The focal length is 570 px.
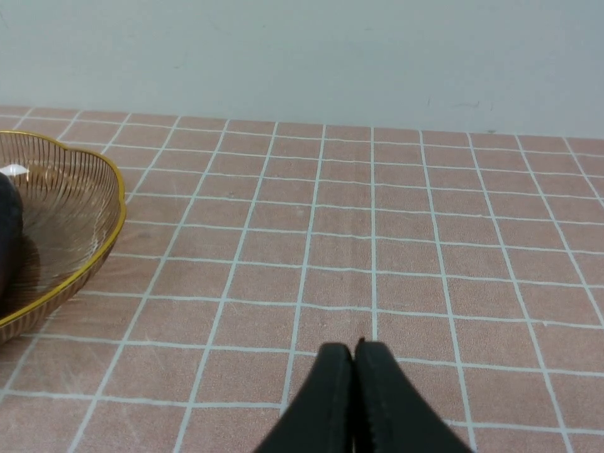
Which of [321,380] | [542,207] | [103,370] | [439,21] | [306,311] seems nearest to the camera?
[321,380]

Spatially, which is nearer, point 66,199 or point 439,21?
point 66,199

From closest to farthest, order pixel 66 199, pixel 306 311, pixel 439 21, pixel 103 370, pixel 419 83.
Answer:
pixel 103 370
pixel 306 311
pixel 66 199
pixel 439 21
pixel 419 83

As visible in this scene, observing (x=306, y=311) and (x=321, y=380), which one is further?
(x=306, y=311)

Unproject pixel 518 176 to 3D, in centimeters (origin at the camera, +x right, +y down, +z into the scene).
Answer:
(20.8, -4.8, 54.0)

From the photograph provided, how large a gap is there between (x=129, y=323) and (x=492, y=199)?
0.325 m

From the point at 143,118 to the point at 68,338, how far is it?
0.306 metres

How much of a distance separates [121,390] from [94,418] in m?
0.021

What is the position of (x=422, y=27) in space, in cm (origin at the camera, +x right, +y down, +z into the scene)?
(11.5, -19.0, 54.3)

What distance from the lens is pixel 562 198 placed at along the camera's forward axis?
0.511 metres

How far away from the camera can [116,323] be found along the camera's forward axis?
0.380 meters

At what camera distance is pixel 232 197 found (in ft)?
1.643

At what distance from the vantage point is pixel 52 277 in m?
0.397

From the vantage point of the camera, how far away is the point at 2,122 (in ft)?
1.964

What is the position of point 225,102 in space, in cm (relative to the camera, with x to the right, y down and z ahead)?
(-8.0, -13.1, 60.8)

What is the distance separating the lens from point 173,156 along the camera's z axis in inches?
21.83

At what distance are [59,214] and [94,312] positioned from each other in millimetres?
102

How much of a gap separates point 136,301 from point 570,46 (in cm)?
45.8

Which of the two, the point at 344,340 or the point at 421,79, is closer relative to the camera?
the point at 344,340

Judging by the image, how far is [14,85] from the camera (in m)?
0.615

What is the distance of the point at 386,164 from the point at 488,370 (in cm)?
25.5

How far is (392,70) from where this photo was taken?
57.3cm

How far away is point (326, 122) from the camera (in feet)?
2.018
